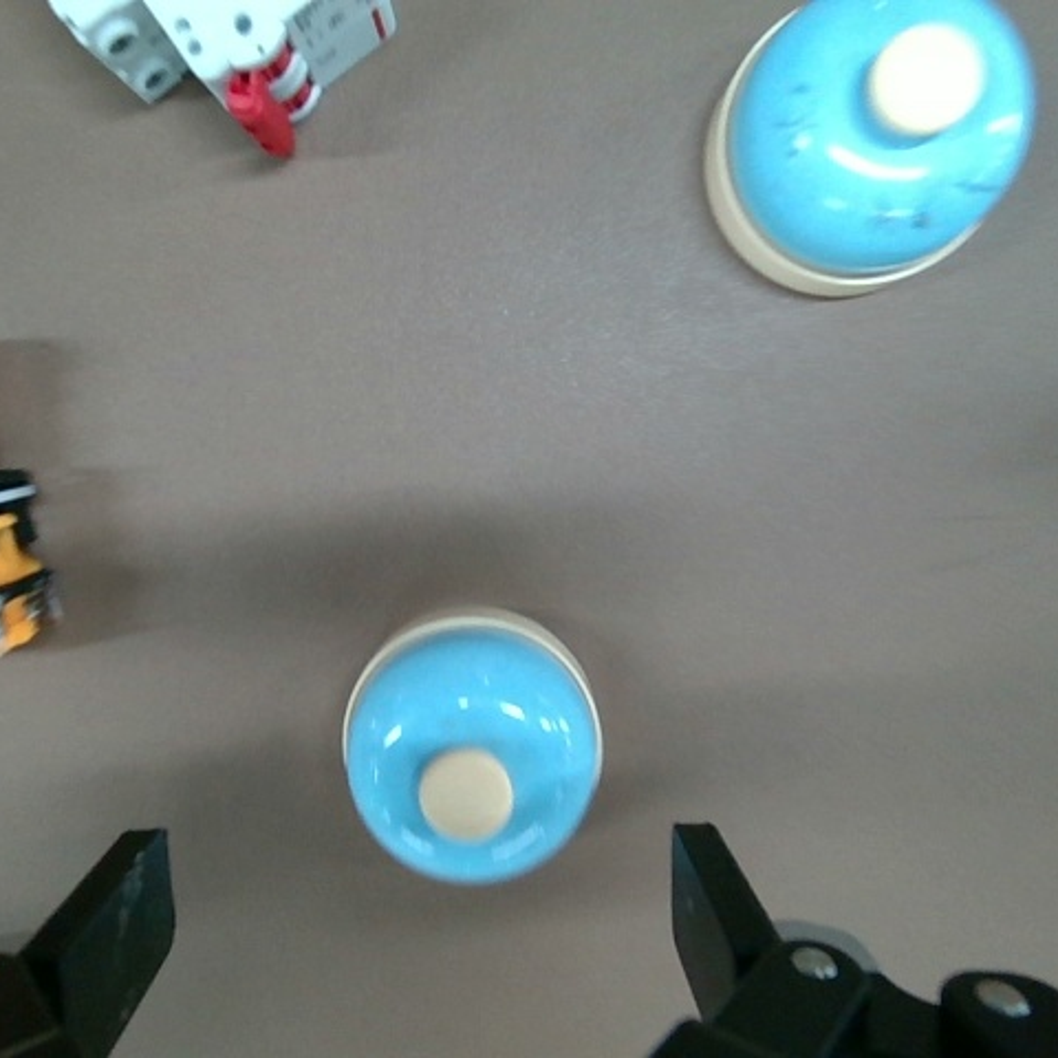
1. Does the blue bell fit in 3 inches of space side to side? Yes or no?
Yes.
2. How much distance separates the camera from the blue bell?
The blue bell sits about 7 inches away.
